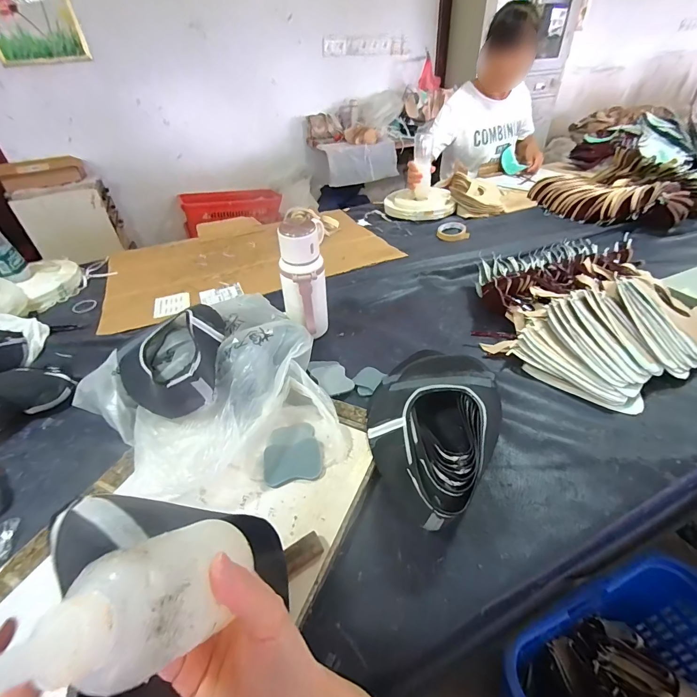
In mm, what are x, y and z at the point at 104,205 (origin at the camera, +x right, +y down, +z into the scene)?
(-1284, -751, 1873)

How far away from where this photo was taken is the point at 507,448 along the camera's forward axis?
49.4cm

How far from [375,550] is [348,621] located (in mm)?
73

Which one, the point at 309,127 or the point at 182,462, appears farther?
the point at 309,127

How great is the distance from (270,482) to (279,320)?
0.28m

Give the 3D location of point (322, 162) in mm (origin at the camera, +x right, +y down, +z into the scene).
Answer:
(-169, -1211, 2317)

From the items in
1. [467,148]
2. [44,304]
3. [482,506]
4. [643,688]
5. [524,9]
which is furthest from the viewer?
[467,148]

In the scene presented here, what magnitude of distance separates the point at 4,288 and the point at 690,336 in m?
1.40

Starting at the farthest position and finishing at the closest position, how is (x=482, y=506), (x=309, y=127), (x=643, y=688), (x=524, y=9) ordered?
(x=309, y=127), (x=524, y=9), (x=643, y=688), (x=482, y=506)

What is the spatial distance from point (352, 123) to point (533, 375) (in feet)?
7.51

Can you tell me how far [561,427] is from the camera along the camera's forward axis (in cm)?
51.0

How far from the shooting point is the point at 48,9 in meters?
1.71

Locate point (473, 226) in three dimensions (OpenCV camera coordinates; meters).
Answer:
(0.376, -0.366, 1.070)

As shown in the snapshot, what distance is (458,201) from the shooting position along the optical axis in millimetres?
1159

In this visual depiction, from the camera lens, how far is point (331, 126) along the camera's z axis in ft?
7.45

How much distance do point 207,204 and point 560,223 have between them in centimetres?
186.8

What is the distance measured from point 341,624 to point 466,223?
105.1 centimetres

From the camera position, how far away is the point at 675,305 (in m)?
0.63

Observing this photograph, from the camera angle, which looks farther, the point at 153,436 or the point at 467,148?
the point at 467,148

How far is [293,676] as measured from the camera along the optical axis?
215 millimetres

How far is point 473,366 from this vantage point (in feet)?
1.77

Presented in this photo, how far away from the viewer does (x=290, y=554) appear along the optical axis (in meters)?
0.38

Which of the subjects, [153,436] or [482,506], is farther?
[153,436]
